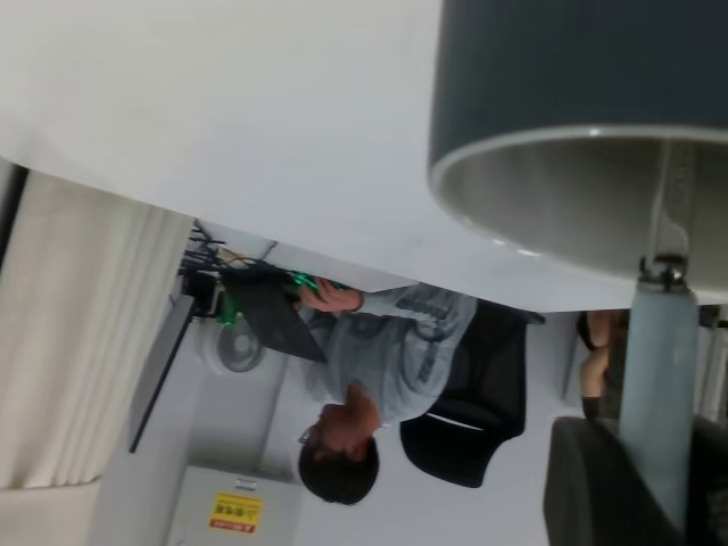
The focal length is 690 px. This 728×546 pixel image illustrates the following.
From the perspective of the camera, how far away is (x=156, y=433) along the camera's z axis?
293.0 cm

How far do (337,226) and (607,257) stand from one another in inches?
18.37

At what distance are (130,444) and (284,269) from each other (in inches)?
23.17

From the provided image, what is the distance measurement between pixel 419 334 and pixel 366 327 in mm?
182

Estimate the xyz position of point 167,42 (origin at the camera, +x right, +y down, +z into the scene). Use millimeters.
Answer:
(-86, -107, 315)

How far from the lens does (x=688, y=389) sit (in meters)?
0.102

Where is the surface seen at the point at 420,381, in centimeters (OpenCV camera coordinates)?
(16.6, 27.8, 187.5)

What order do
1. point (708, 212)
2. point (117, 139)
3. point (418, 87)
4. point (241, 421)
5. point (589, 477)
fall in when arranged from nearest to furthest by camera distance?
point (589, 477), point (708, 212), point (418, 87), point (117, 139), point (241, 421)

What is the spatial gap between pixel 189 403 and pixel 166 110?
2.699m

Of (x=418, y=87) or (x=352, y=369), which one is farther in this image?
(x=352, y=369)

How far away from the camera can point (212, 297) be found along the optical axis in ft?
7.212

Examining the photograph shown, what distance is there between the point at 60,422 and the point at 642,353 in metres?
0.761

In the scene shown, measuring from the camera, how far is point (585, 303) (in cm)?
68.2

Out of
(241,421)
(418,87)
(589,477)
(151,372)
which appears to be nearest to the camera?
(589,477)

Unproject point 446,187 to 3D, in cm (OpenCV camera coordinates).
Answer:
(1.4, -1.5, 11.5)

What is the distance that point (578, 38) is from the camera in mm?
82

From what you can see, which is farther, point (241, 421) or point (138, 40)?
point (241, 421)

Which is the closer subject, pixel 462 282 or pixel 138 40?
pixel 138 40

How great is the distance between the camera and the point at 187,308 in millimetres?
1837

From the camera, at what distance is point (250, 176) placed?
509 millimetres

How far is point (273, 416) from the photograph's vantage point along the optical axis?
3020 mm

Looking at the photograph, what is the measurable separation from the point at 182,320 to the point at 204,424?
1.271m

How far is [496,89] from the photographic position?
0.288 feet
